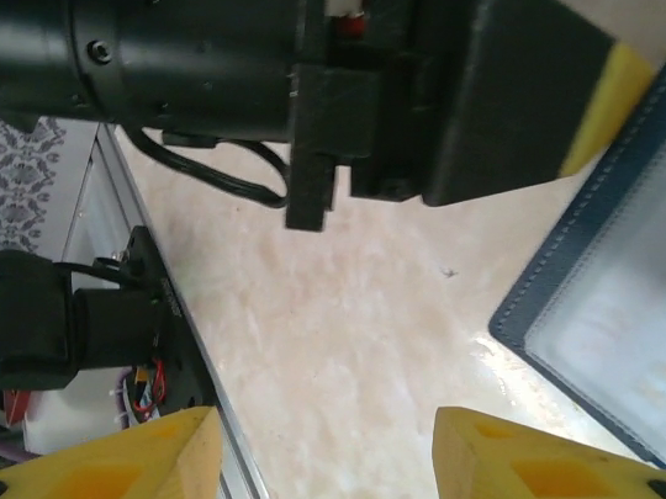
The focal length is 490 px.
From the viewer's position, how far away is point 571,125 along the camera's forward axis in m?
0.122

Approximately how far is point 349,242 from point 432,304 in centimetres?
5.8

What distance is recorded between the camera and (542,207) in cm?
17.1

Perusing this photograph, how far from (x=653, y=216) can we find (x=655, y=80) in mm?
38

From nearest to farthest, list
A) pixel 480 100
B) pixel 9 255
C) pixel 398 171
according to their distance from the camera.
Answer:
pixel 480 100 < pixel 398 171 < pixel 9 255

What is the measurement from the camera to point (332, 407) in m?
0.245

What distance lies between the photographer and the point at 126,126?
0.460ft

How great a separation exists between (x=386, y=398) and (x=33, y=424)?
766 millimetres

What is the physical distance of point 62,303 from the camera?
12.96 inches

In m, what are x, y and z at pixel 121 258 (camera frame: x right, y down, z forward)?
(-0.205, 0.008, 0.466)

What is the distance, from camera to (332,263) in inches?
9.93

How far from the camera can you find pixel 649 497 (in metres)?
0.060

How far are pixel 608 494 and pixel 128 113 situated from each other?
13.3cm

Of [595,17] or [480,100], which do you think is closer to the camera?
[480,100]

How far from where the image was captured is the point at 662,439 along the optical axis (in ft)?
0.430

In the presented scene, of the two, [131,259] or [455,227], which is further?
[131,259]

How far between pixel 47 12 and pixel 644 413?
187mm

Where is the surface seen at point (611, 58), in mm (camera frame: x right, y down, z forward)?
(65, -44, 113)

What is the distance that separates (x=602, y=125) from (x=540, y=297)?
0.190 ft

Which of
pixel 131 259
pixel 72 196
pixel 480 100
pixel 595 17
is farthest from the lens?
pixel 72 196

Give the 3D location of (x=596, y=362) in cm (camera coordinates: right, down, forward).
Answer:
(7.8, 3.4, 14.4)

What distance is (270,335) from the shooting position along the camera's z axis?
289 mm

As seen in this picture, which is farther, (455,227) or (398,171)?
(455,227)
